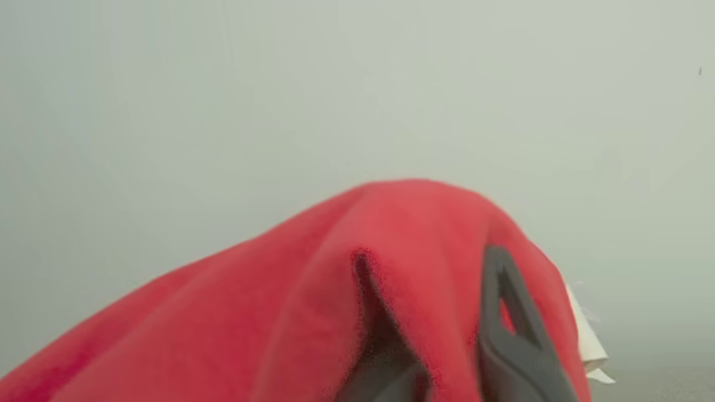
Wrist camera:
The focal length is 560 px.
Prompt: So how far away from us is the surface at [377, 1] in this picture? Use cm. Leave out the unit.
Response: 61.5

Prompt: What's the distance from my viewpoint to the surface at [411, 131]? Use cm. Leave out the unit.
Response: 65.9

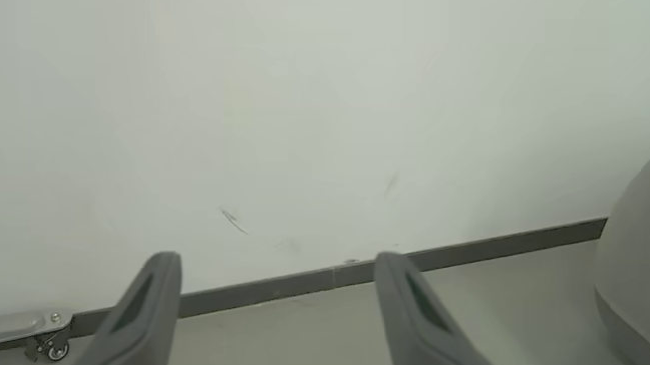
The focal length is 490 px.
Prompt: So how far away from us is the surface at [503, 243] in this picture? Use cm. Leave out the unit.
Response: 94.3

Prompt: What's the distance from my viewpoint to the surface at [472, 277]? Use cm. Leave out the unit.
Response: 90.9

